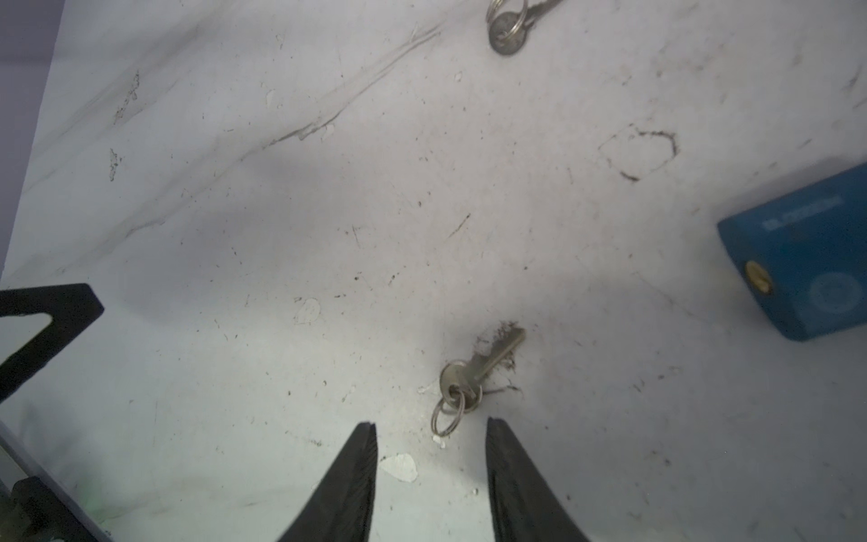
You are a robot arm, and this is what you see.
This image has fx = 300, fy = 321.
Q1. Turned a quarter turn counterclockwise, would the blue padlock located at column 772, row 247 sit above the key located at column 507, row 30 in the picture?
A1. yes

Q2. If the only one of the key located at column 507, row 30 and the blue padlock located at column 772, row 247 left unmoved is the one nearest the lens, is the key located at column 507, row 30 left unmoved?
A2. no

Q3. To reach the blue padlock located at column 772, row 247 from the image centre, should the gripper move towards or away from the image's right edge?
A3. towards

